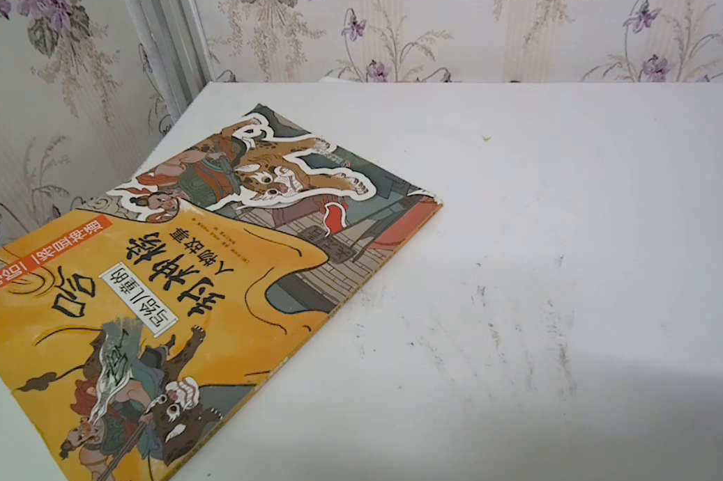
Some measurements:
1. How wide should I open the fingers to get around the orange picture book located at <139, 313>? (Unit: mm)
229 mm.
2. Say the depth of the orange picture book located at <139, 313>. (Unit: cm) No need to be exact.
24 cm.
